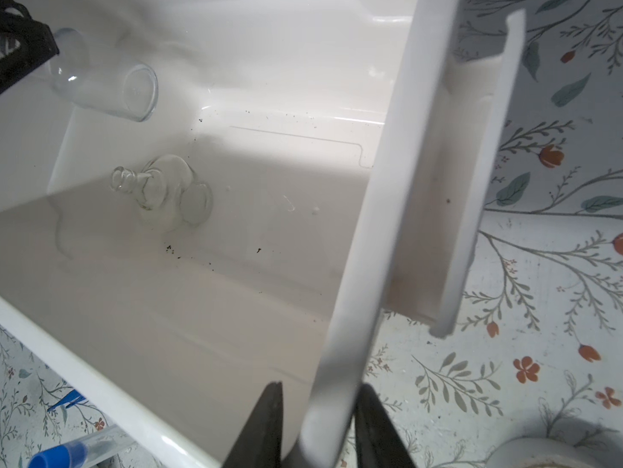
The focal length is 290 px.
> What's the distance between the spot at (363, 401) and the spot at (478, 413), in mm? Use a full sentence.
A straight line from the spot at (363, 401) to the spot at (478, 413) would be 184 millimeters long.
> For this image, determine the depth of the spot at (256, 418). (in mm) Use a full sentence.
Relative to the camera, the spot at (256, 418) sits at a depth of 77 millimeters.
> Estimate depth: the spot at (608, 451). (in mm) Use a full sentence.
From the viewpoint of this photo, the spot at (608, 451) is 176 millimeters away.
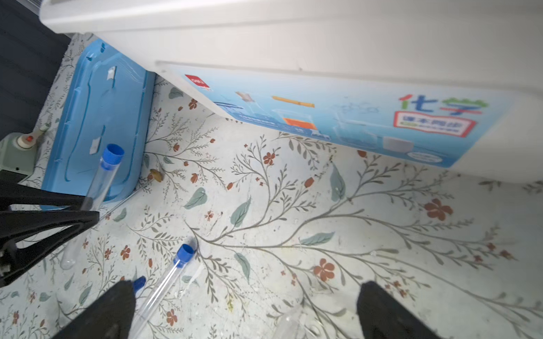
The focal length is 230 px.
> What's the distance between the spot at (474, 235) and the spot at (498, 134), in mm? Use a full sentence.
A straight line from the spot at (474, 235) to the spot at (498, 134) would be 83 millimeters long.
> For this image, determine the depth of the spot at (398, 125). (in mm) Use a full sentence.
Relative to the camera, the spot at (398, 125) sits at a depth of 134 millimeters.
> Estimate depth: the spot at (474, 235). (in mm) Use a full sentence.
From the viewpoint of this photo, the spot at (474, 235) is 169 millimeters away.
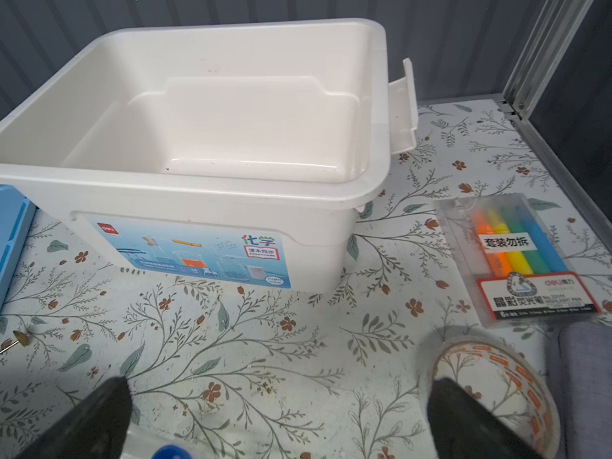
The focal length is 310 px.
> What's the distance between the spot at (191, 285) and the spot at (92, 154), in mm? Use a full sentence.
A straight line from the spot at (191, 285) to the spot at (92, 154) would be 176 millimeters long.
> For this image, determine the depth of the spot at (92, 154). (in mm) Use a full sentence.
Relative to the camera, the spot at (92, 154) sits at a depth of 322 millimeters.
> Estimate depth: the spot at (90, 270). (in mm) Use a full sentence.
From the viewpoint of this photo, the spot at (90, 270) is 358 millimeters away.
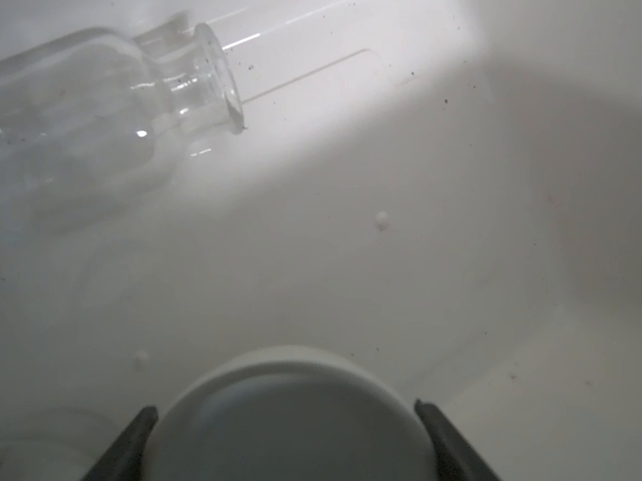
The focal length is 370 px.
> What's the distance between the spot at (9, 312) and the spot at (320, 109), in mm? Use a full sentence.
A straight line from the spot at (9, 312) to the spot at (320, 109) would be 138 millimeters long.
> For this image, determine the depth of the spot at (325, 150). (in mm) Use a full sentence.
Relative to the camera, the spot at (325, 150) sits at a depth of 158 millimeters.
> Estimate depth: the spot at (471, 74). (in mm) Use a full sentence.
From the viewpoint of this photo, the spot at (471, 74) is 183 millimeters away.
